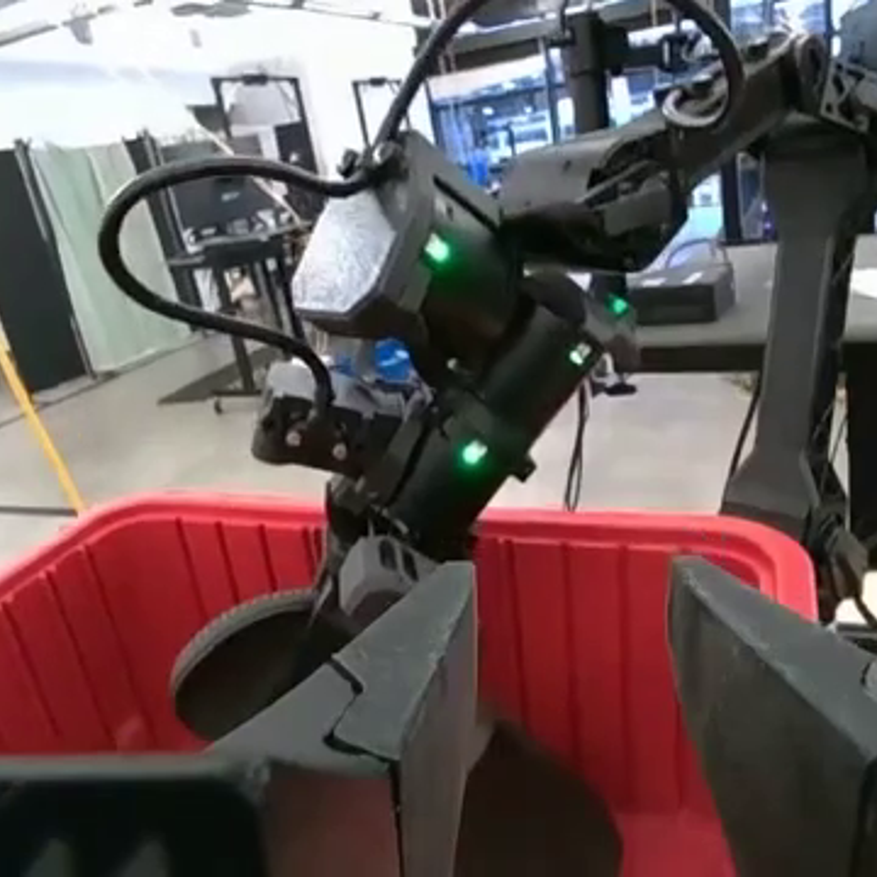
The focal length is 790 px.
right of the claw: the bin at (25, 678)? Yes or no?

No

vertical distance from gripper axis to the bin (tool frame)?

Down: 22.0 cm

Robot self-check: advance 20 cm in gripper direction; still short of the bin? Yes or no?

Yes

